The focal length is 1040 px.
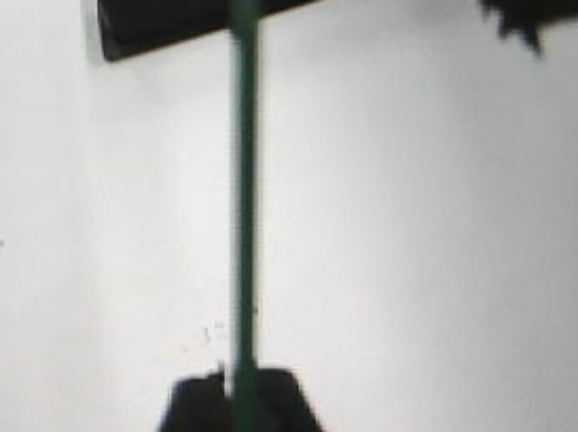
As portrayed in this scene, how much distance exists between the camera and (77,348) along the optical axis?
32.8 centimetres

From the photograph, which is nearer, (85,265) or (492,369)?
(492,369)

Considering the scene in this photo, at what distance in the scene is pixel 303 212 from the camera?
335mm

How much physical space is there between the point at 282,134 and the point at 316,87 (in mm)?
21

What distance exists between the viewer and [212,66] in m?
0.370

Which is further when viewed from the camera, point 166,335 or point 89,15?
point 89,15

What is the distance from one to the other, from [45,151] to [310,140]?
3.77 inches

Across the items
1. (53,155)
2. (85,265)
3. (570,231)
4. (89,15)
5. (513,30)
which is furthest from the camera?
(89,15)

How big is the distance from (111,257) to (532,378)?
136 millimetres

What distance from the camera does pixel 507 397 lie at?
0.971ft

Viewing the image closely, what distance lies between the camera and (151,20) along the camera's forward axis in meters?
0.370

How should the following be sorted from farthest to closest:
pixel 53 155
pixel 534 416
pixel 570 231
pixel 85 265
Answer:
1. pixel 53 155
2. pixel 85 265
3. pixel 570 231
4. pixel 534 416

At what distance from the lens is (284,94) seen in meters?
0.357

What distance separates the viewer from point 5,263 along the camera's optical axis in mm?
347

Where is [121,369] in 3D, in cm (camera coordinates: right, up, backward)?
(-5.2, -4.7, -32.1)

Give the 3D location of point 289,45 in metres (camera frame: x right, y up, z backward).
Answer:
(0.000, 0.060, -0.366)

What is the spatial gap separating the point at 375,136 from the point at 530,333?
8.2cm

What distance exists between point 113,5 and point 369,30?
0.297 ft

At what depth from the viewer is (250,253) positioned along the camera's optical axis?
5.56 inches

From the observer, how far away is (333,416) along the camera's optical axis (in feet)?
0.993

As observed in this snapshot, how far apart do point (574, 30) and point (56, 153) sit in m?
0.181

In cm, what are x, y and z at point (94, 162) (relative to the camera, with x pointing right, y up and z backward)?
(-6.8, 1.9, -36.0)

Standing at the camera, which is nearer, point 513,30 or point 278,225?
point 513,30
